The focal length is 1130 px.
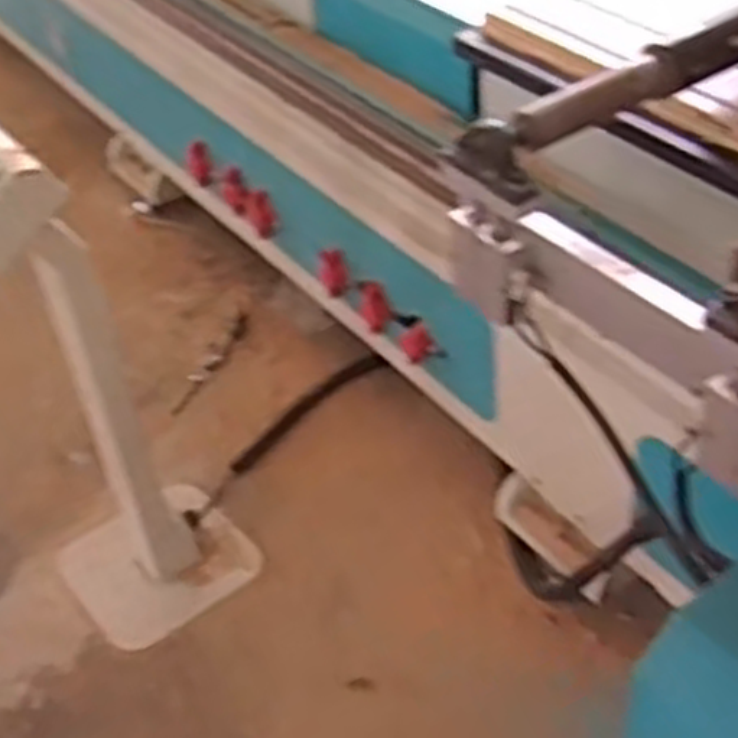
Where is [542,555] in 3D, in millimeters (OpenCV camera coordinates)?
(290, 311, 1885)

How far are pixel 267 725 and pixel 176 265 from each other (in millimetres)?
1118

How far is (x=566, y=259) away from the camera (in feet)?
3.84

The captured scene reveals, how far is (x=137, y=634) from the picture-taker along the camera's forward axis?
1.86 meters

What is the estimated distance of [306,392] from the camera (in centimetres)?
223.4

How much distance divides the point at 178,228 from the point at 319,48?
95.8 cm

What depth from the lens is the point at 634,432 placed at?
1.52m

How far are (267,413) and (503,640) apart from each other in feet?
2.27

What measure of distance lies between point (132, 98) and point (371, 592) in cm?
132.2

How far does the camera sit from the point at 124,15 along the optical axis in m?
2.28

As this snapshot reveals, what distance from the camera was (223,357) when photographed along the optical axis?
2382mm

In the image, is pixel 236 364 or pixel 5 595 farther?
pixel 236 364

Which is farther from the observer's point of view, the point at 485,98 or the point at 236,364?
the point at 236,364

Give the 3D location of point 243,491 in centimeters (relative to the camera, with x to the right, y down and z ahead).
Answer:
(-23.2, 22.7, 210.1)

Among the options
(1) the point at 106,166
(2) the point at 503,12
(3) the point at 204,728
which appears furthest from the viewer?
(1) the point at 106,166

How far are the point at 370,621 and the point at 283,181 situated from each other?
0.82 metres

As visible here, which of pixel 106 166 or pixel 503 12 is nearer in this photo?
pixel 503 12

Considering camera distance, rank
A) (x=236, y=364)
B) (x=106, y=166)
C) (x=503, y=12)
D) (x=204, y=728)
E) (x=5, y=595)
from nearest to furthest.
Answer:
(x=503, y=12) → (x=204, y=728) → (x=5, y=595) → (x=236, y=364) → (x=106, y=166)

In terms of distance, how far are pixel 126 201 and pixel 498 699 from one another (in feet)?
5.24

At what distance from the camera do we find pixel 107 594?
74.15 inches

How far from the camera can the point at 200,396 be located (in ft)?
7.41

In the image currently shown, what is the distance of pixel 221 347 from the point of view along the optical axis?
241.7 centimetres

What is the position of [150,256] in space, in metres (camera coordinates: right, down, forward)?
(-0.475, -0.246, 2.480)
